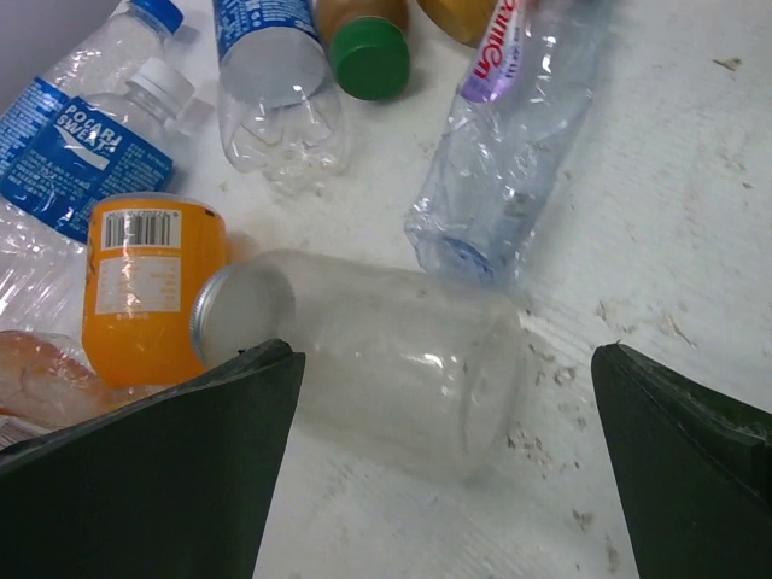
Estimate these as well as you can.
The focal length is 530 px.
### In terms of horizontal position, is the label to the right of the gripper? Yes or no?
no

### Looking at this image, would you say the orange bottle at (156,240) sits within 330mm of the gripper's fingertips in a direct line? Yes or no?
yes

